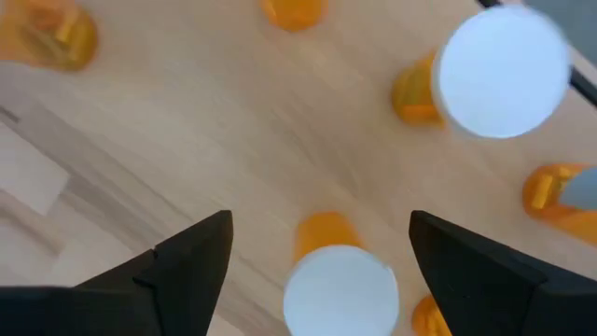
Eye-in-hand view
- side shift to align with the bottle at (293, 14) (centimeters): left 1.2
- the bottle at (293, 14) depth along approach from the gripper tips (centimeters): 8.0
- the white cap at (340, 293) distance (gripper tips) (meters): 0.030
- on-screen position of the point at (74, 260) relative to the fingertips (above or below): below
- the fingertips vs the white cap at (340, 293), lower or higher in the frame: higher
